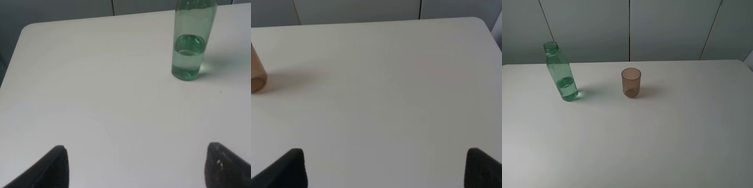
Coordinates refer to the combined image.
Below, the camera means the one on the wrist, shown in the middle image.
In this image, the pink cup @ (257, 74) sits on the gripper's left.
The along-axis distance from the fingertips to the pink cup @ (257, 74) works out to 311 millimetres.
